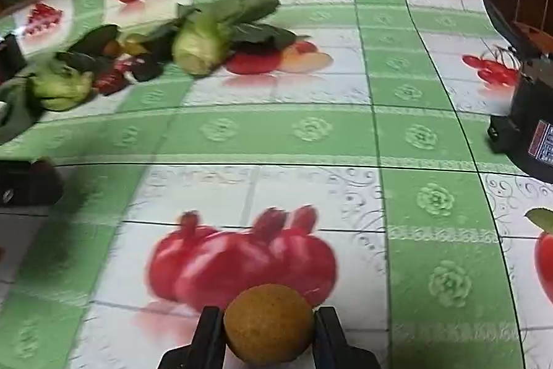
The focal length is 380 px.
Input: How far is the round yellow-brown fruit near (x=268, y=323) from where the picture was taken?
Output: 4.1 inches.
Input: Width across the round yellow-brown fruit near (x=268, y=323), please.
Output: 1.0 inches.
